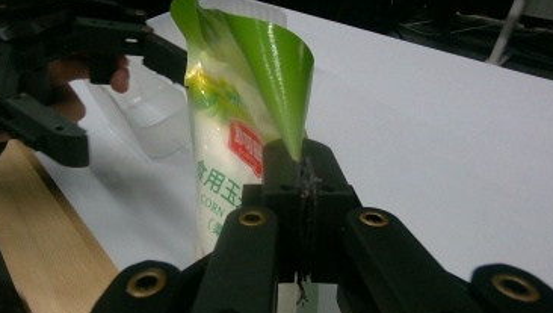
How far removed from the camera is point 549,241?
27.0 centimetres

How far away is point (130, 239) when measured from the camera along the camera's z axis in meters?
0.286

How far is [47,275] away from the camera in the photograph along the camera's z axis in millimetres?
273

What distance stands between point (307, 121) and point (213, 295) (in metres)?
0.348

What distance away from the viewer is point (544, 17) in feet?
4.683

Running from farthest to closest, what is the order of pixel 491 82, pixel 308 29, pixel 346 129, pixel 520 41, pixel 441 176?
1. pixel 520 41
2. pixel 308 29
3. pixel 491 82
4. pixel 346 129
5. pixel 441 176

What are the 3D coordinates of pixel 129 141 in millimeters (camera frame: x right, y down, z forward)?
(-169, -17, 368)

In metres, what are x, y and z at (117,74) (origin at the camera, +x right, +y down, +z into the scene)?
(-0.115, -0.059, 0.230)

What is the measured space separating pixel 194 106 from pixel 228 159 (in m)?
0.038

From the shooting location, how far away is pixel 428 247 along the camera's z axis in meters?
0.270

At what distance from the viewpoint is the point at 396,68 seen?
46.1 centimetres

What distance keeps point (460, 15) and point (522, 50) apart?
43.9 cm

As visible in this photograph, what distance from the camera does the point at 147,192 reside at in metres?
0.324

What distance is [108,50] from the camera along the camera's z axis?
213mm

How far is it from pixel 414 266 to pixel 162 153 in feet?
1.078

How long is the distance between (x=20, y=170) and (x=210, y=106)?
1.109 ft

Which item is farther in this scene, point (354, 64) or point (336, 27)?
point (336, 27)

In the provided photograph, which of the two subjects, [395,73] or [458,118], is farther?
[395,73]

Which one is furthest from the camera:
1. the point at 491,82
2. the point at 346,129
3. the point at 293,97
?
the point at 491,82

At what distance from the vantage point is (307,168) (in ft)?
0.304

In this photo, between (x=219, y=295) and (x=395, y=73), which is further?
(x=395, y=73)

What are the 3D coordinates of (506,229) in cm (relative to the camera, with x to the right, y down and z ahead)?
(18.9, 6.0, 27.9)

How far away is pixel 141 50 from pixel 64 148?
0.335ft
